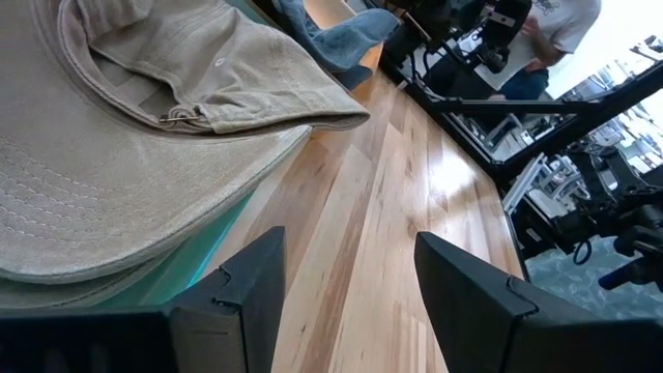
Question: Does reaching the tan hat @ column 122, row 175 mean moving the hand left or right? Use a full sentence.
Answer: To bring the tool in line with the tan hat @ column 122, row 175, nudge it left.

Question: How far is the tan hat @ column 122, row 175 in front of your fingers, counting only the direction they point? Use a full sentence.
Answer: The approach-axis offset between the TCP and the tan hat @ column 122, row 175 is 0.04 meters.

